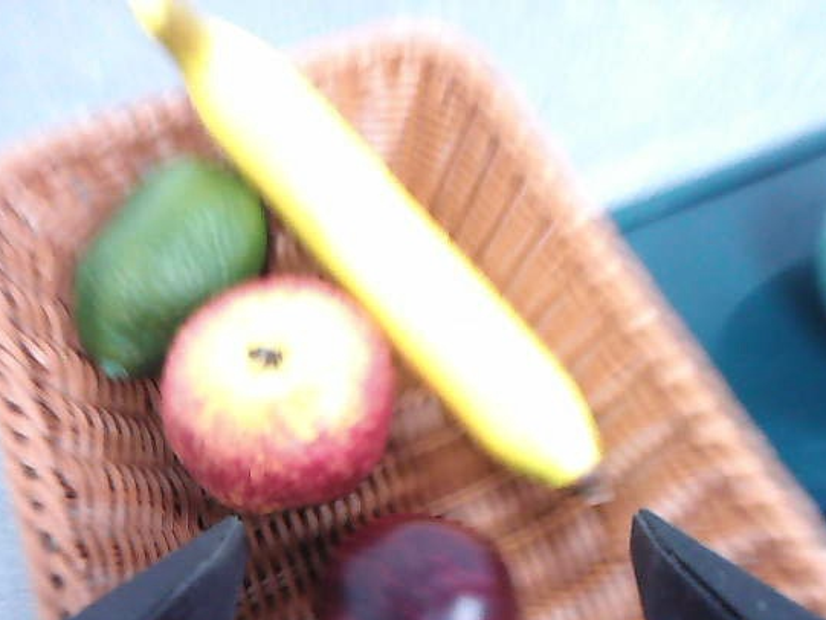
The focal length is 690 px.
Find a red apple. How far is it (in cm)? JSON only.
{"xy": [278, 381], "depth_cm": 19.4}
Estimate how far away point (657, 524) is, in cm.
11.4
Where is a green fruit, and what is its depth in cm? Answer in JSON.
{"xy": [187, 237], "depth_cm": 23.1}
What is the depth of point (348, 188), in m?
0.235
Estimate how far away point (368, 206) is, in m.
0.236
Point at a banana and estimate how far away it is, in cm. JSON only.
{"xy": [284, 136], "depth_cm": 22.7}
